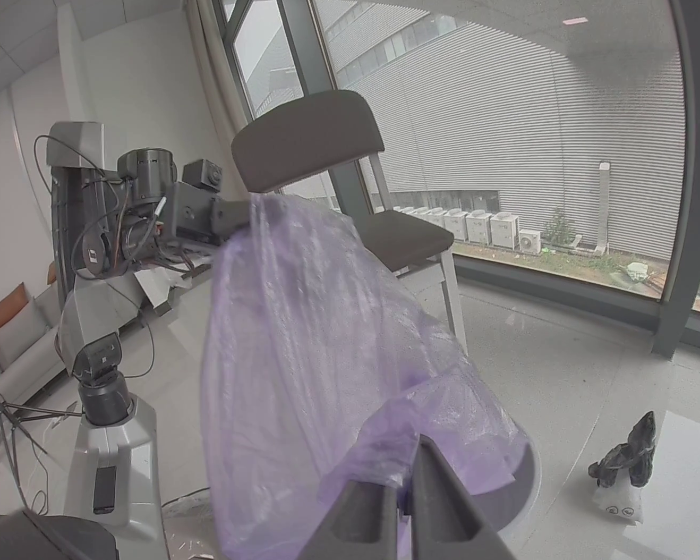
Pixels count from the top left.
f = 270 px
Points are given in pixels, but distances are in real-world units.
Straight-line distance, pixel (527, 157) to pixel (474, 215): 306 mm.
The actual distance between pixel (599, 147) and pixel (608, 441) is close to 708 mm.
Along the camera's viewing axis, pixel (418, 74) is 852 mm out.
